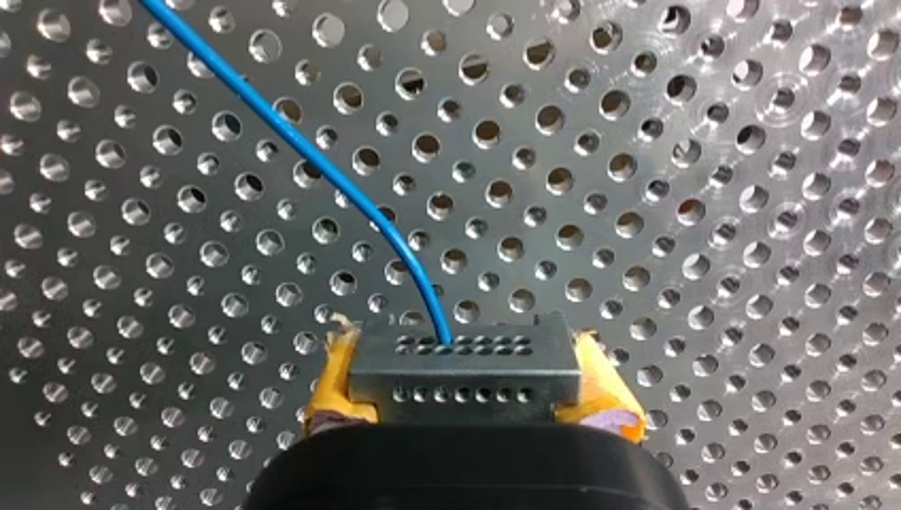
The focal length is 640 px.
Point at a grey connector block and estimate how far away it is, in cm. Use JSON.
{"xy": [498, 377], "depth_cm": 11.7}
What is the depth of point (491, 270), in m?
0.219
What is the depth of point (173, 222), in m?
0.214
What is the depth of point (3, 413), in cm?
24.4
